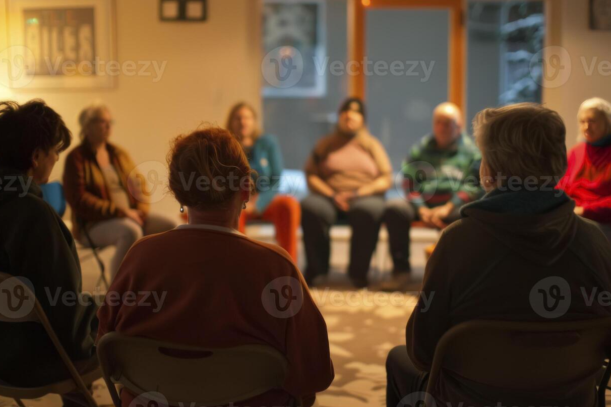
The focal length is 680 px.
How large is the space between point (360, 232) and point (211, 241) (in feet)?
10.6

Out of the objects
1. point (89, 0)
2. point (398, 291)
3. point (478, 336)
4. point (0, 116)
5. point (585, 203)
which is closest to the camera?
point (478, 336)

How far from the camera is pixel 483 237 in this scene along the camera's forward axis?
1508 millimetres

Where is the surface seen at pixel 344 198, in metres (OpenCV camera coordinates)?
(0.27, -0.03, 4.78)

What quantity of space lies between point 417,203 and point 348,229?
0.94 m

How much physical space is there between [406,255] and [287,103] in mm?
1880

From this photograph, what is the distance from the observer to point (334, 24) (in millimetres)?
5734

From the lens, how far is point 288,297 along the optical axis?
152 cm

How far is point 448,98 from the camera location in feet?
18.9

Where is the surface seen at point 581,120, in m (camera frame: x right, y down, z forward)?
(1.53, -0.46, 3.72)

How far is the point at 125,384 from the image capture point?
1.46 m

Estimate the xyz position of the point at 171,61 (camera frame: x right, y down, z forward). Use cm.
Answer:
(-110, -116, 555)

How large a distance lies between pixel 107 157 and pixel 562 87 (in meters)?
3.63

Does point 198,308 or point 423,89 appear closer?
point 198,308

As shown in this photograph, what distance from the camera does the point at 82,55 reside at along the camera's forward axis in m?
5.59

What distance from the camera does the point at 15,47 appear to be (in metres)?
5.65

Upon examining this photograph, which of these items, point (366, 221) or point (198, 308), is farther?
point (366, 221)

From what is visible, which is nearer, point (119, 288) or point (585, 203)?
point (119, 288)

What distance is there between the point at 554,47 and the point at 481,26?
63cm

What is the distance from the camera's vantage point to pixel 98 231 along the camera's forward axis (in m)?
3.93

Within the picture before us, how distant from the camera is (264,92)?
19.0 feet

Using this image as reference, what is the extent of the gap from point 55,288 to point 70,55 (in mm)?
4103

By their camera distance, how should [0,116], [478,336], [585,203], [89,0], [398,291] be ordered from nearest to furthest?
[478,336] → [0,116] → [585,203] → [398,291] → [89,0]
